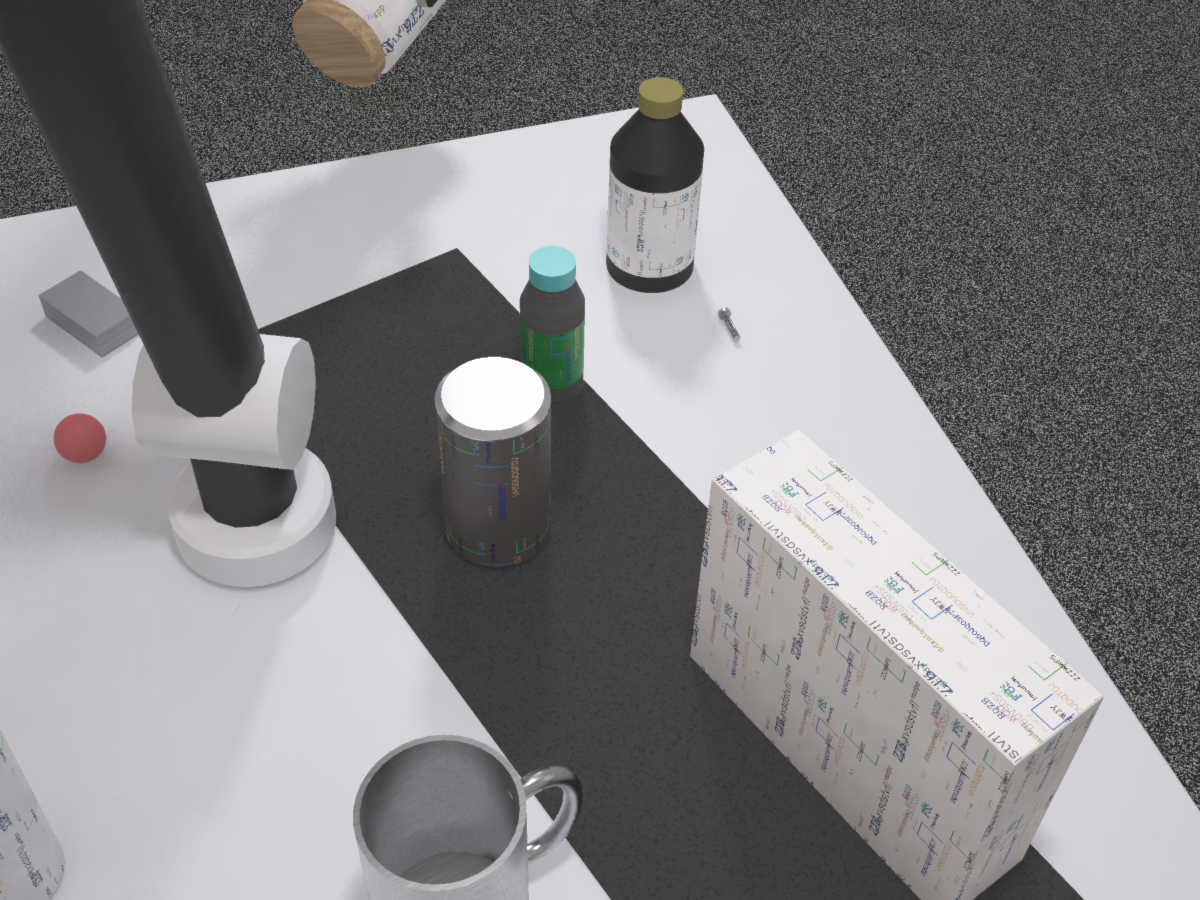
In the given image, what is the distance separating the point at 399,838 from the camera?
73.1 cm

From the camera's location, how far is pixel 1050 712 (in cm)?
64.9

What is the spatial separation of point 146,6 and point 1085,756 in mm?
2399

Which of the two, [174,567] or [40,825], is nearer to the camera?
[40,825]

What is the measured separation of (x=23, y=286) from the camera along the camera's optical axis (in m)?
1.06

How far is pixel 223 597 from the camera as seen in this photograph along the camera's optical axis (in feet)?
2.88

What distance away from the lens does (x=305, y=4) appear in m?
1.04

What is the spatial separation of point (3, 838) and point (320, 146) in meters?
1.87

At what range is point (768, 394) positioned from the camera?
1.01 metres

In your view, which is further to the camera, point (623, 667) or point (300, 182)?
point (300, 182)

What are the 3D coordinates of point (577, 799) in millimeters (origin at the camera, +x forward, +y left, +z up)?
(718, 11, -172)

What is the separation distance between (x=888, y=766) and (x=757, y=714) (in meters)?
0.11

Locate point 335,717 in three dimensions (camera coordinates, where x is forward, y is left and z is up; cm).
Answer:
(82.3, 14.9, -15.1)

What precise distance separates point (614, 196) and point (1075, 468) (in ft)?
3.77

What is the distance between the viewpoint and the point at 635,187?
100.8 cm

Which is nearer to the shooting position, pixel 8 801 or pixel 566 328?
pixel 8 801

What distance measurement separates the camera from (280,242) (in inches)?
43.43
